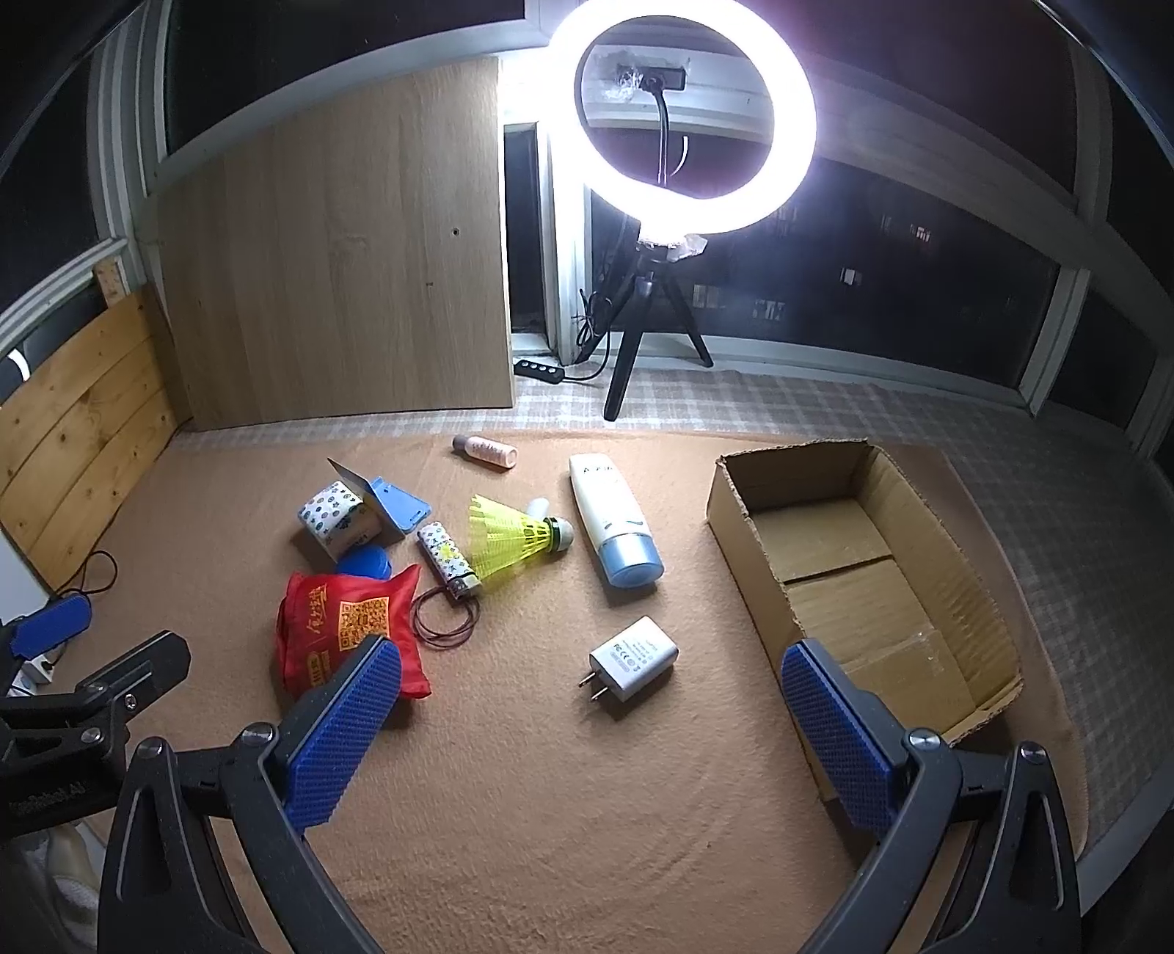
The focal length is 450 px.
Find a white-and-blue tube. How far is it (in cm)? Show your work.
Pixel: (615, 519)
Edge pixels: (588, 529), (639, 508)
Size in the image = sqrt((639 - 588)**2 + (529 - 508)**2) = 55 px
Real size ~ 4.4 cm
Distance = focal length * real size / size in the image = 450 * 4.4 / 55 = 36.0 cm
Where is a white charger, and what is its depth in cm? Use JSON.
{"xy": [632, 659], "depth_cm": 27.0}
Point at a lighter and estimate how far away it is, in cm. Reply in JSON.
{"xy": [448, 562], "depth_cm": 34.1}
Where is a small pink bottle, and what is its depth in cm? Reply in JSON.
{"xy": [486, 450], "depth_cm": 42.7}
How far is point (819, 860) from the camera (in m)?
0.184
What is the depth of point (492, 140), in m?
0.334
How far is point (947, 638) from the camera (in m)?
0.268
